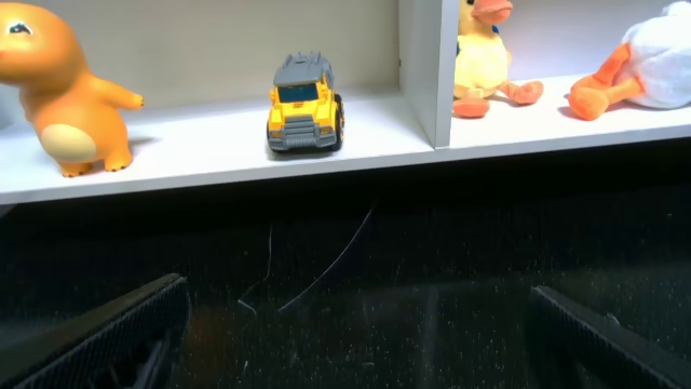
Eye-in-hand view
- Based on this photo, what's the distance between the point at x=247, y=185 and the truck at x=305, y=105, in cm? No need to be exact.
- 20 centimetres
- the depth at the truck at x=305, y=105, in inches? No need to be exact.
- 11 inches
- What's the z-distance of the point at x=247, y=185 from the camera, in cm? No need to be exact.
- 45 centimetres
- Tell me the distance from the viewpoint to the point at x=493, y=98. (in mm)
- 360 millimetres
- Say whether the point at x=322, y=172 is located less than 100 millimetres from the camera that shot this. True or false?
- false
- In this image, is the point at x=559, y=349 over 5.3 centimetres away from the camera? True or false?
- true
